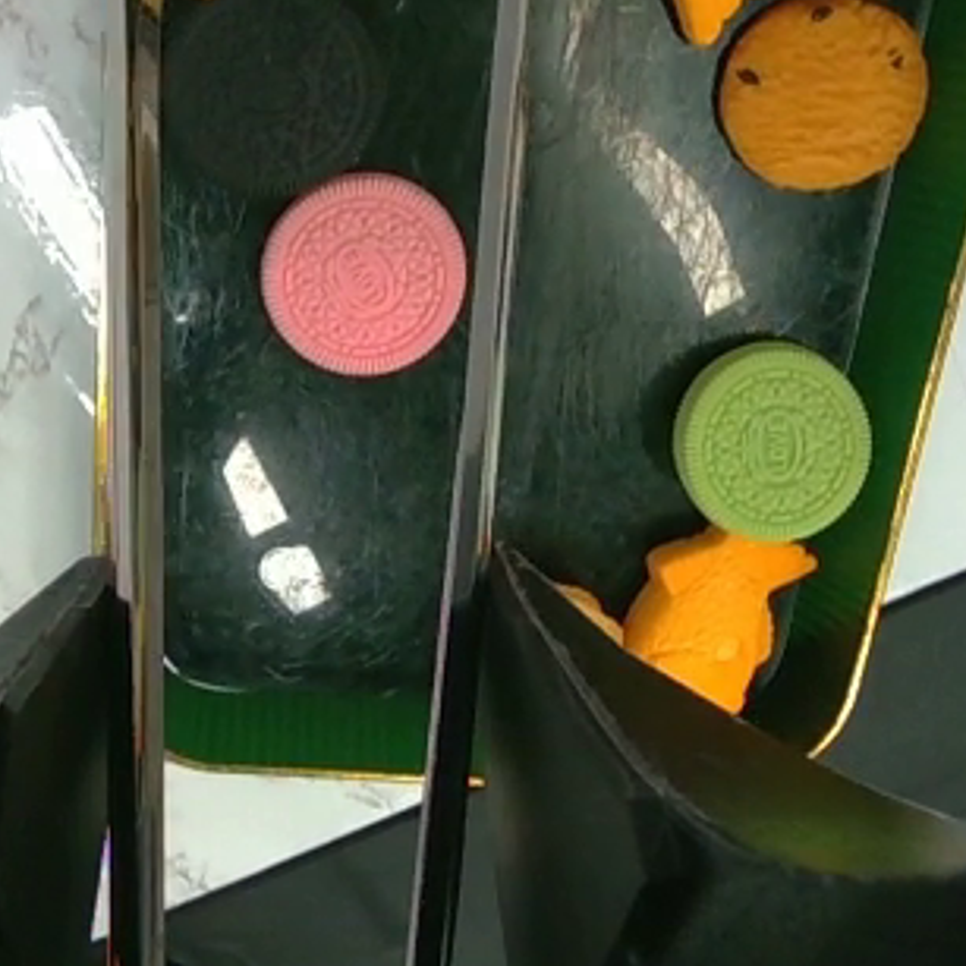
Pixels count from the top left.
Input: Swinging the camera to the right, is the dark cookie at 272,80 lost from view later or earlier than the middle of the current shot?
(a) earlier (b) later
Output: (a) earlier
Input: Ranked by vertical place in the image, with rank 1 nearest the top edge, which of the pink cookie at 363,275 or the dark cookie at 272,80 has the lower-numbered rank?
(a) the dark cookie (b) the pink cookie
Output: (a) the dark cookie
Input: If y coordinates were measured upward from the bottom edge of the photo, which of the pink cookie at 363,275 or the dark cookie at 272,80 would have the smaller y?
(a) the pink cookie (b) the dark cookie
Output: (a) the pink cookie
